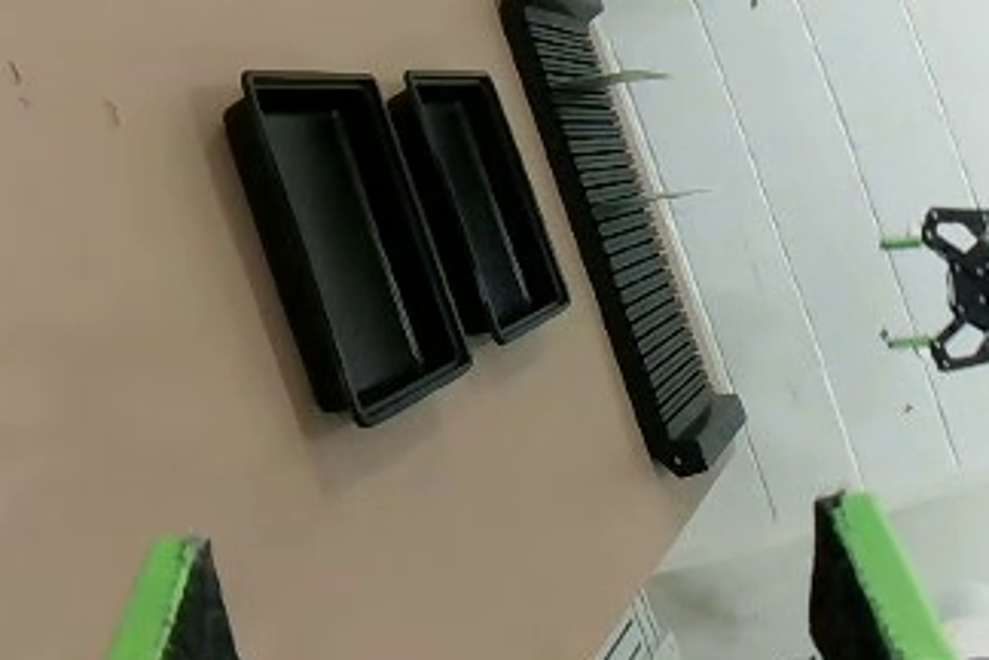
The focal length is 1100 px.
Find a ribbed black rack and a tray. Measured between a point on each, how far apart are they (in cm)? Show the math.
Ribbed black rack: pixel (547, 7), depth ~ 101.9 cm
Tray: pixel (340, 221), depth ~ 62.8 cm
Difference in the image plane ~ 22.4 cm
Depth difference = 101.9 - 62.8 = 39.1 cm
Distance = sqrt(difference in the image plane**2 + depth difference**2) = sqrt(22.4**2 + 39.1**2) = 45.1 cm
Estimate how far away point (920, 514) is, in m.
2.029
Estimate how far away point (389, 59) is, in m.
0.757
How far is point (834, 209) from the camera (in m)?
2.082
